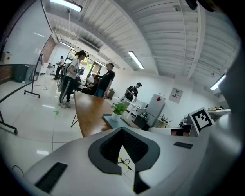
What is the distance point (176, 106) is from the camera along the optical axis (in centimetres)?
210.6

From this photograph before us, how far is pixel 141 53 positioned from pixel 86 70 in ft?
15.836

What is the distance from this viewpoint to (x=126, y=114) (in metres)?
3.366

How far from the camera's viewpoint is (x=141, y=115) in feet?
7.257

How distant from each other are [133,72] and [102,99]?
3.984 m

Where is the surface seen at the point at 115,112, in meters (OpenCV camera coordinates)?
(-0.073, 0.143, 0.588)

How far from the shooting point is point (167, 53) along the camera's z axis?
1564 millimetres

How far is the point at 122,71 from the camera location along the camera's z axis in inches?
204.20

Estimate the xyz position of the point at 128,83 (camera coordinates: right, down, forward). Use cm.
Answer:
(46.3, -114.1, 442.4)

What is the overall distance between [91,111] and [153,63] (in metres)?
3.417

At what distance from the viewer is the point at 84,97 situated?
2.642 feet

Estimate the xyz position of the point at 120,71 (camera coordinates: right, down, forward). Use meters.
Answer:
(-0.206, -2.589, 5.353)

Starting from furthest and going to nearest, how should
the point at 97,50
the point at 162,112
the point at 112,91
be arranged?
1. the point at 112,91
2. the point at 97,50
3. the point at 162,112

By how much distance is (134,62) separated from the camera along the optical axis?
3.370 m

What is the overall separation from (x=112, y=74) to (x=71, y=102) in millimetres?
1778

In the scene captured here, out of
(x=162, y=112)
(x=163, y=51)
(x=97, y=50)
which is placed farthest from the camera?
(x=97, y=50)

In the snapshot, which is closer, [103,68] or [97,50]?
[97,50]

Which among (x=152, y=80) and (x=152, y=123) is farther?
(x=152, y=80)

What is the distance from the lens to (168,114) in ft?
7.304

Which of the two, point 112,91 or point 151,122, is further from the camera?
point 112,91

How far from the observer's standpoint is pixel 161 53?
5.613ft

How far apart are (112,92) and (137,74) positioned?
2.461 meters

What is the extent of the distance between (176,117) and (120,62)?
4902 mm
